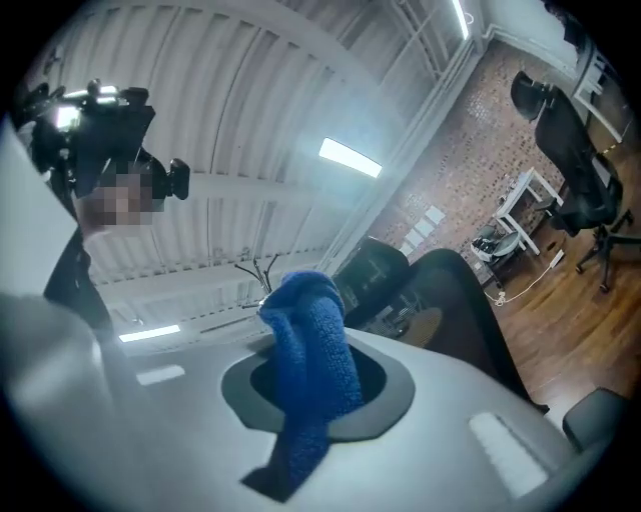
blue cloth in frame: Yes
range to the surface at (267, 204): 2.1 meters
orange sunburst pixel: No orange sunburst in view
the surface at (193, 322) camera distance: 3.0 meters
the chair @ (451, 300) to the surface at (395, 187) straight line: 2.9 meters
